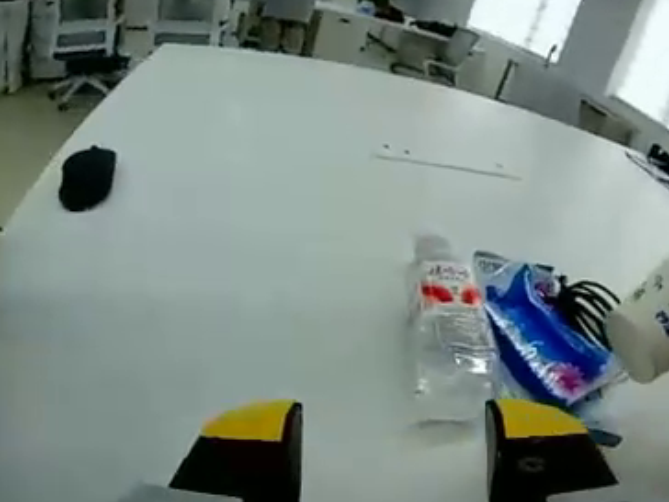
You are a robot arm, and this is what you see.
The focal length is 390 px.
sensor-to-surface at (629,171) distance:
98.3 cm.
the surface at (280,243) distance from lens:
36.0 cm.
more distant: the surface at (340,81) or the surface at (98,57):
The surface at (98,57).
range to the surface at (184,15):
196.0 cm.
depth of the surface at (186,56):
80.7 cm.
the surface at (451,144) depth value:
67.8 cm.
